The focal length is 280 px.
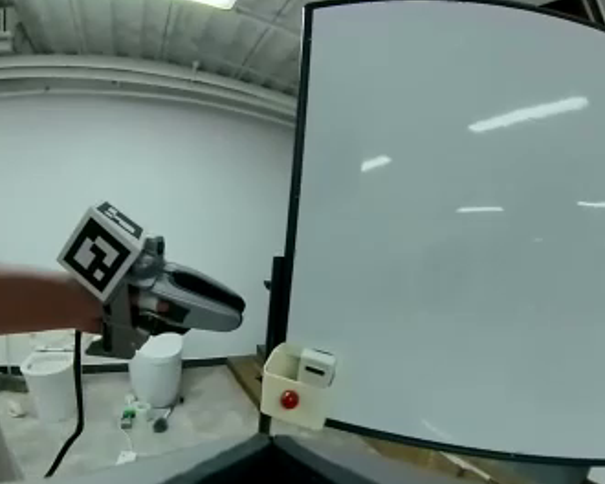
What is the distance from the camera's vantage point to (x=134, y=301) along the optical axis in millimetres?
243

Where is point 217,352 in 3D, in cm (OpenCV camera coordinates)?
(-84.2, 108.5, 248.4)

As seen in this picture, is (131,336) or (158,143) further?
(158,143)

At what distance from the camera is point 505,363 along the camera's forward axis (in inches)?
15.49

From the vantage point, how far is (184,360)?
7.523 ft

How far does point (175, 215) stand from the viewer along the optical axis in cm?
231.5

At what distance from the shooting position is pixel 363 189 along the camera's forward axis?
49.2cm

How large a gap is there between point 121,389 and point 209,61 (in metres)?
2.93

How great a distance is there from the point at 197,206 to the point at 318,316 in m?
2.22

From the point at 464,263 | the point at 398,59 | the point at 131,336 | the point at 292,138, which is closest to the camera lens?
the point at 131,336

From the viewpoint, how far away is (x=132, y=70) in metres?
1.80

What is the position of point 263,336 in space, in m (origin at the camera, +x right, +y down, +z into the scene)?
(-0.409, 0.987, 2.750)

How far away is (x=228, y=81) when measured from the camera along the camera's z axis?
85.70 inches

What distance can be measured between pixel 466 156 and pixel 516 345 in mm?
328

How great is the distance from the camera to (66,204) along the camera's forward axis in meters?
1.83

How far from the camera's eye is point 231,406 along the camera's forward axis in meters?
1.78

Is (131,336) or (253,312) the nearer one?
(131,336)

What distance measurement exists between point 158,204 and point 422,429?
2448mm

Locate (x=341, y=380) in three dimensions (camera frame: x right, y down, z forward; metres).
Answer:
(0.079, 0.256, 0.474)

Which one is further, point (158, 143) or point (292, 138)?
point (292, 138)

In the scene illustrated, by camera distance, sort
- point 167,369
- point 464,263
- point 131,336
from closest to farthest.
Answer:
point 131,336, point 464,263, point 167,369

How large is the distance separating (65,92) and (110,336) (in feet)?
8.99

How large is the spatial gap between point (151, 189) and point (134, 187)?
0.467 feet
